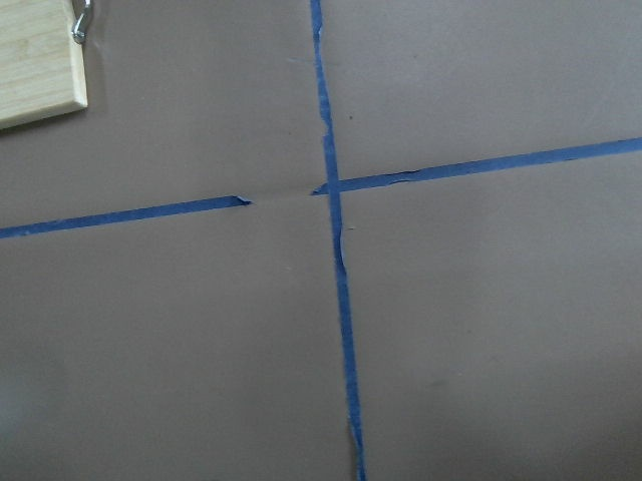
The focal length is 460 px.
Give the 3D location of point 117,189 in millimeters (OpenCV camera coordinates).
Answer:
(-188, -45, 427)

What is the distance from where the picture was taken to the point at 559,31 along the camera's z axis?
37.5 cm

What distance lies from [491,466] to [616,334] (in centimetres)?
14.1

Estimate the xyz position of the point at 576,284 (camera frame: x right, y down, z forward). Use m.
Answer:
(0.198, 0.035, 0.362)

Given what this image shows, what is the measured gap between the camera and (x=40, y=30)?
1.431 feet

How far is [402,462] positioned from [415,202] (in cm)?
21.1

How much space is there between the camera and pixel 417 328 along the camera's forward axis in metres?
0.379

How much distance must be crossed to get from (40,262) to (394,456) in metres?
0.363

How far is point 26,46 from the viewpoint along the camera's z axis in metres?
0.437

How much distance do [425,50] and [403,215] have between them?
14.2 centimetres

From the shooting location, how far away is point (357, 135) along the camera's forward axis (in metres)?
0.396

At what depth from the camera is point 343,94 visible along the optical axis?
0.400 meters

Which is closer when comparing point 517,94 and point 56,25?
point 517,94

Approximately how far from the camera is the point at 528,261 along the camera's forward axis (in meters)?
0.368

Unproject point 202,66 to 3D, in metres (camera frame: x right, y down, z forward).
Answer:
(-0.109, -0.157, 0.422)

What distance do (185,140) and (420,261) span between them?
9.24 inches

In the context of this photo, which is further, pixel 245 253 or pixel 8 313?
pixel 8 313

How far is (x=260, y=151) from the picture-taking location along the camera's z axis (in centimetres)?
40.8

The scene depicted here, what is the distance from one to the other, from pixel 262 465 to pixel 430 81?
0.353m

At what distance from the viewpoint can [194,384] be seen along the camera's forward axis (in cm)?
40.4

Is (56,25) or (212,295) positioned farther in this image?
(56,25)
